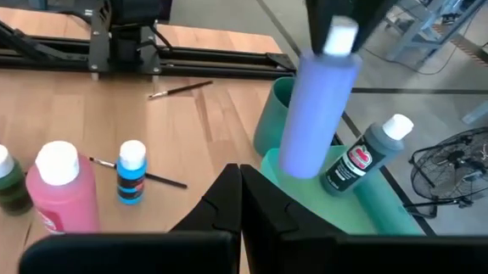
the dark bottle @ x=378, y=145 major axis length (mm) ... 162
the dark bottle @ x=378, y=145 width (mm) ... 47
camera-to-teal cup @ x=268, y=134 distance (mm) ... 428
